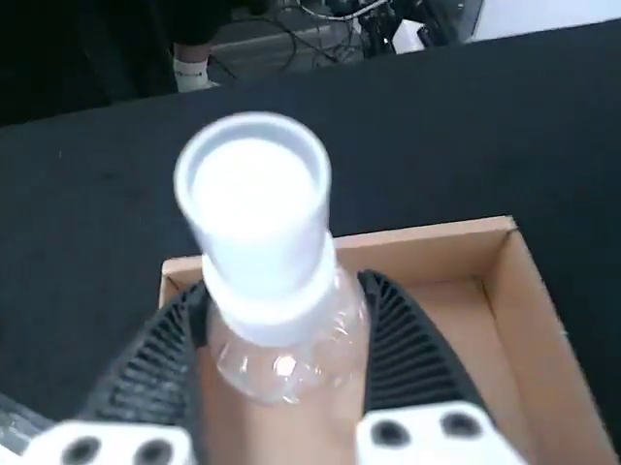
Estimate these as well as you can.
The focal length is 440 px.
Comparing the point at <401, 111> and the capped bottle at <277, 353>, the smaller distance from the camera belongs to the capped bottle at <277, 353>.
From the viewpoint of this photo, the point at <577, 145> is 0.26 m away.
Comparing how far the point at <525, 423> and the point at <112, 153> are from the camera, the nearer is the point at <525, 423>.
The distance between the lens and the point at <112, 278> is 0.25 m.
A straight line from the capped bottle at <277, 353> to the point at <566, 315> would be 0.17 m long.
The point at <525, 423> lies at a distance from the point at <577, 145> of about 0.16 m.
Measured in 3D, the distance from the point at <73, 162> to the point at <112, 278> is 0.10 m.
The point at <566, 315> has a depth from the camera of 0.21 m.
